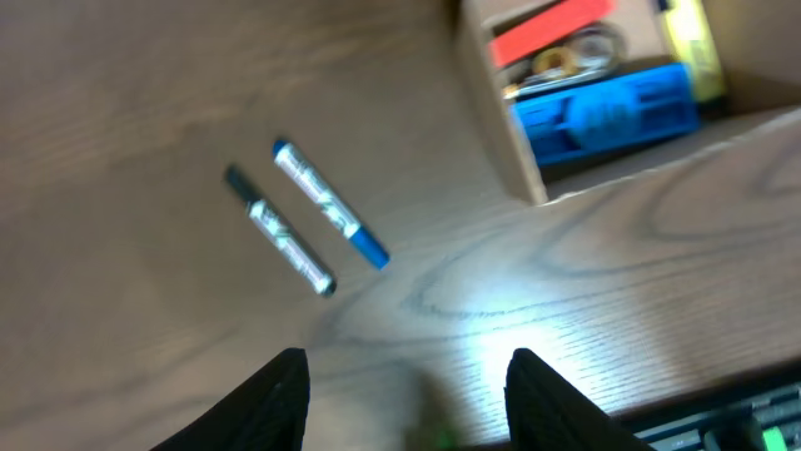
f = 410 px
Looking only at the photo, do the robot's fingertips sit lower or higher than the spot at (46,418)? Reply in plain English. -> In the photo, the robot's fingertips appear higher than the spot at (46,418).
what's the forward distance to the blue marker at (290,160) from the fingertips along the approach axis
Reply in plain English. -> About 10.2 inches.
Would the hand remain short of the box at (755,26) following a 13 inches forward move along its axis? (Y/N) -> N
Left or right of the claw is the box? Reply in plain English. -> Hmm, right.
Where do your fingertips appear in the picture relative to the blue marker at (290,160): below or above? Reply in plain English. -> In the picture, the fingertips are below the blue marker at (290,160).
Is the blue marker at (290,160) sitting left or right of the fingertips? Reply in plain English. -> Confirmed: left.
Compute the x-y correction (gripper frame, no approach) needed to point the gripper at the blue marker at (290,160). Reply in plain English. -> It's 3.7 inches to the left and 1.1 inches down.
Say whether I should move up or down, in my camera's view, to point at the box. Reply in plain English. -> Shift up.
